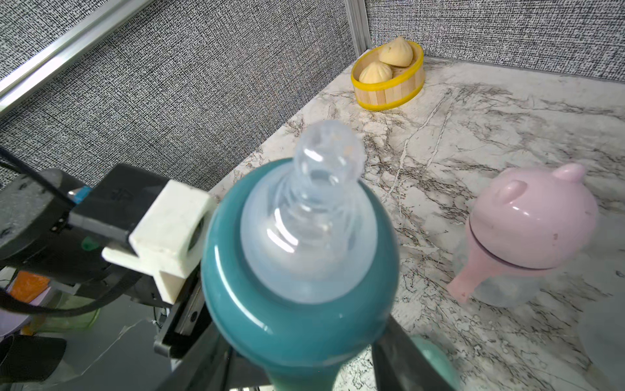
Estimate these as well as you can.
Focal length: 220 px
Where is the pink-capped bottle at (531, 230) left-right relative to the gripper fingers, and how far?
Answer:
154 mm right
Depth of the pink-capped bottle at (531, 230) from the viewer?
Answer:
149 mm
